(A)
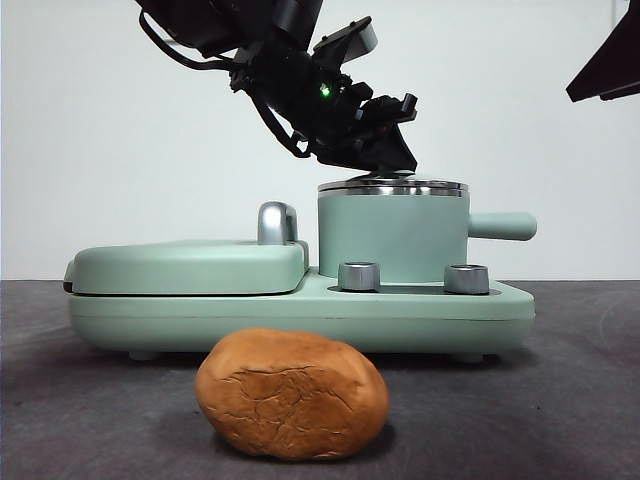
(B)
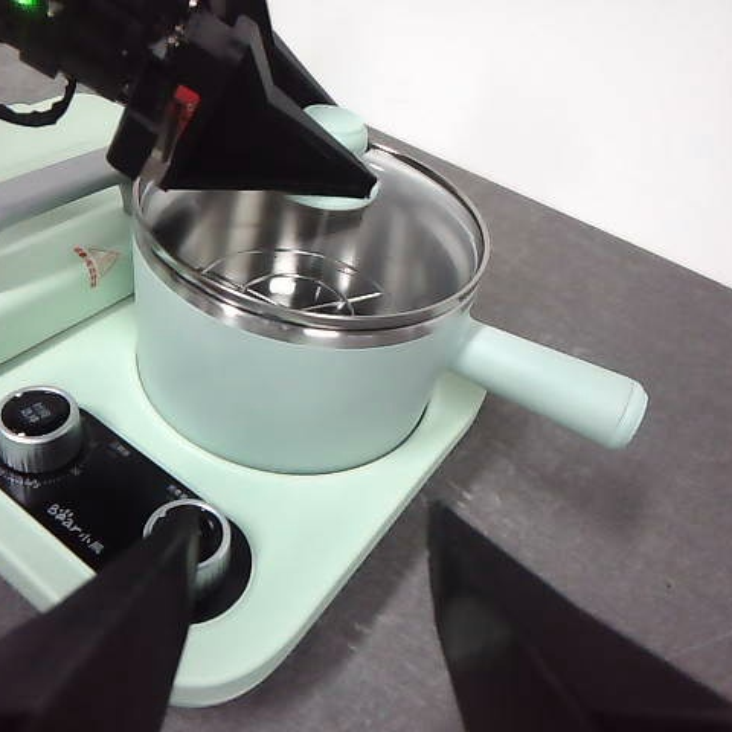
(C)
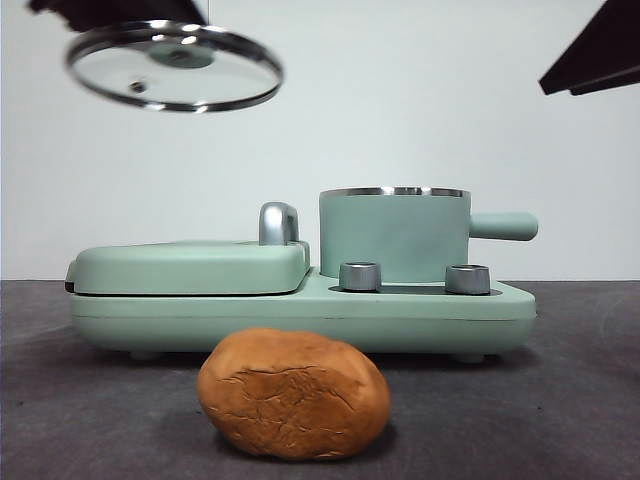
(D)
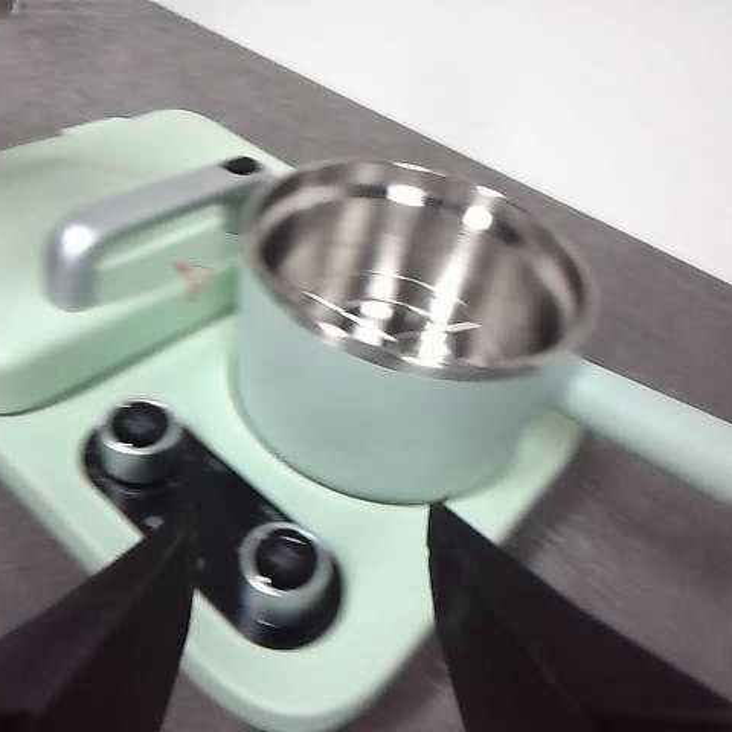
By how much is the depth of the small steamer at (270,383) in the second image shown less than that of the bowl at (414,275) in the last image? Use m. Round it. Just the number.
0.09
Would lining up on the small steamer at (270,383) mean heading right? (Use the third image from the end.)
no
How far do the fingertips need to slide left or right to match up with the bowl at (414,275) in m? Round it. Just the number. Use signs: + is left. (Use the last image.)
-0.05
